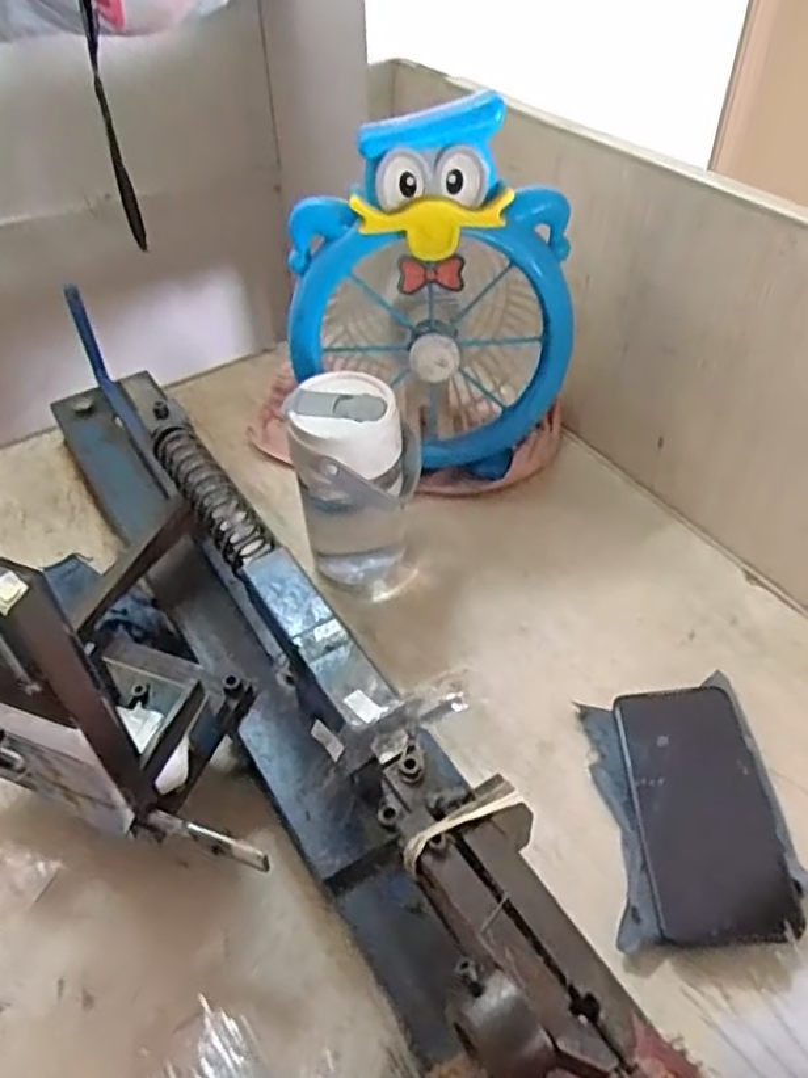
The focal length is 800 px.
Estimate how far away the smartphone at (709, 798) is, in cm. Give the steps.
Edge pixels: (680, 689), (739, 945)
Physical size across the line of sight ≈ 16.3 cm
Apparent size = √((739 - 680)² + (945 - 689)²) = 263 px
Distance from the camera = focal length · physical size / apparent size = 800 · 16.3 / 263 = 49.6 cm
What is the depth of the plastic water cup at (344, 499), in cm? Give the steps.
Edge pixels: (332, 372), (380, 600)
Physical size across the line of sight ≈ 17.8 cm
Apparent size = √((380 - 332)² + (600 - 372)²) = 233 px
Distance from the camera = focal length · physical size / apparent size = 800 · 17.8 / 233 = 61.1 cm
